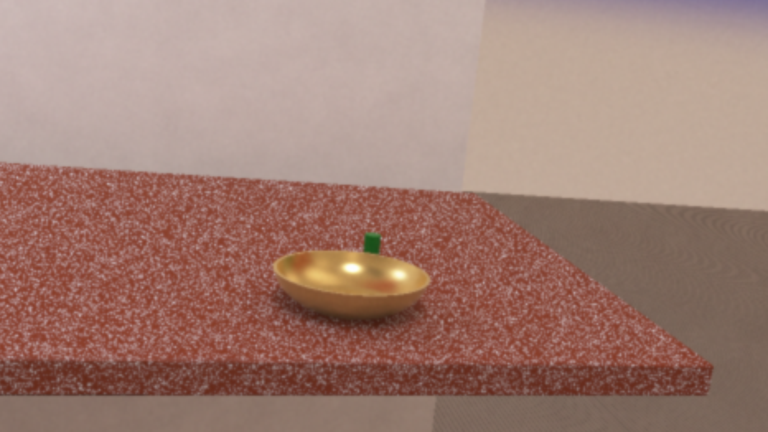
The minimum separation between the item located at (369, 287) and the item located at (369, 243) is 10.2 cm.
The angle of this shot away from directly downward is 78°.
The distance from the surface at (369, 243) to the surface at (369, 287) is 12.8 cm.
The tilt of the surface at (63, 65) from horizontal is 90°.
